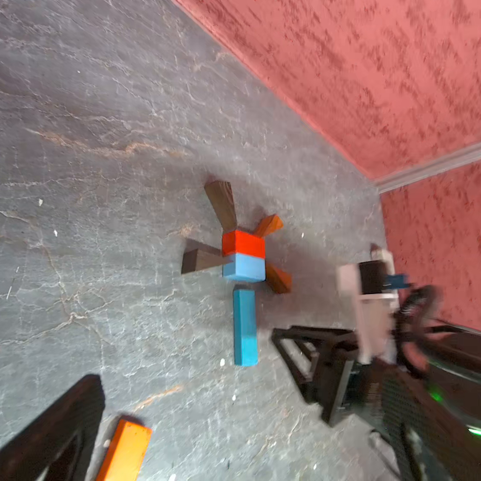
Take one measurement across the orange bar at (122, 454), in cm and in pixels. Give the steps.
Real size ≈ 3.2 cm
Opposite edges: (108, 449), (142, 462)
Apparent size = √((142 - 108)² + (462 - 449)²) = 36 px
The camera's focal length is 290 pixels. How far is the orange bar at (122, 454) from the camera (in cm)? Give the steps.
Distance from the camera = focal length · real size / apparent size = 290 · 3.2 / 36 = 25.8 cm
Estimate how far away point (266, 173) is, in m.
0.525
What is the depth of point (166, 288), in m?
0.329
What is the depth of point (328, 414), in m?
0.255
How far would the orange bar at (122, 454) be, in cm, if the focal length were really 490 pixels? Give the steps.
Distance from the camera = focal length · real size / apparent size = 490 · 3.2 / 36 = 43.6 cm
